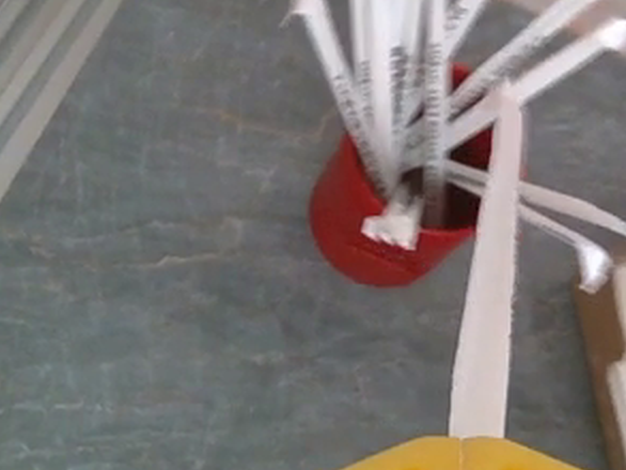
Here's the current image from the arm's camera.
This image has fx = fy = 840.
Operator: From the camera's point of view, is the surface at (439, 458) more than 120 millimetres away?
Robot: no
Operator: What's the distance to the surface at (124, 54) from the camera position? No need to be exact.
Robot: approx. 536 millimetres
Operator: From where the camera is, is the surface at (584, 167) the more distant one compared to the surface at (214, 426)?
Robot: yes
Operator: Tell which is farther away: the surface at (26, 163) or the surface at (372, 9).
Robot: the surface at (26, 163)
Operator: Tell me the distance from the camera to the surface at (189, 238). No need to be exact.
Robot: approx. 508 millimetres
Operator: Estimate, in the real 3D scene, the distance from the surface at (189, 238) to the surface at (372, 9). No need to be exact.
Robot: approx. 187 millimetres
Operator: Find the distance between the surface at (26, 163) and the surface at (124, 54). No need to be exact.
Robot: approx. 89 millimetres
